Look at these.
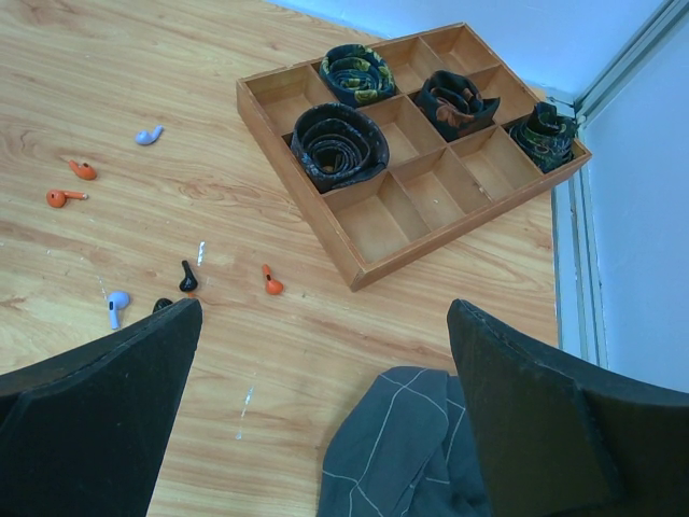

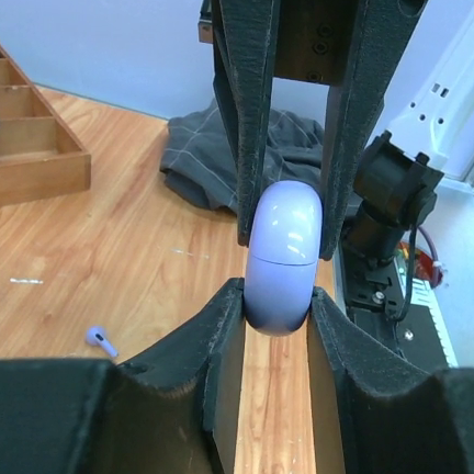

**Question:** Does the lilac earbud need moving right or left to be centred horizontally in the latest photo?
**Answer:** right

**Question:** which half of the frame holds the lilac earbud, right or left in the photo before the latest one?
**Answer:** left

